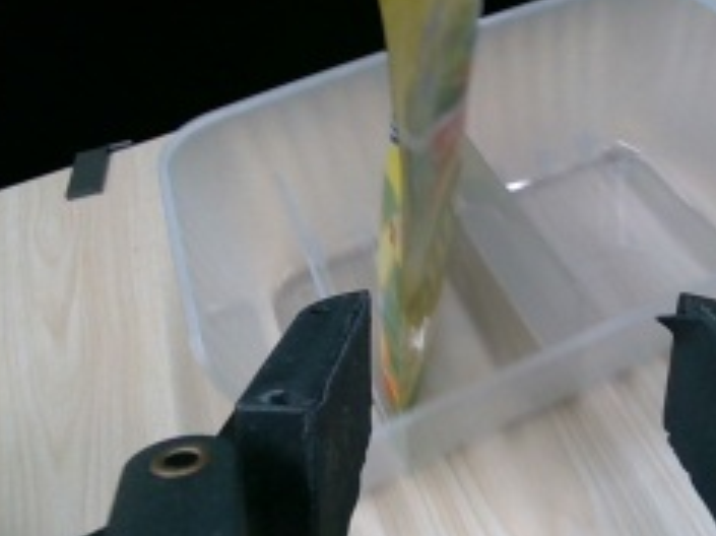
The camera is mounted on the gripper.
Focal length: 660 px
1. Is the yellow pouch at x=421, y=156 out past 9.1 centimetres from the camera? Reply YES or NO.
YES
2. In terms of distance from the camera, by what margin does pixel x=629, y=150 exceed pixel x=297, y=117, in centimetres? A rough figure will do. Don't use digits.
Five centimetres
3. From where this photo was taken, how far away is pixel x=601, y=68, in centimetres? A rough figure will do. Don't use digits.
Thirty-two centimetres
4. Assess if pixel x=327, y=333 is at a larger distance from the camera than pixel x=607, y=309. Reply YES or NO.
NO
5. Given 20 centimetres, is pixel x=638, y=278 nearer the camera than that? Reply YES or NO.
NO
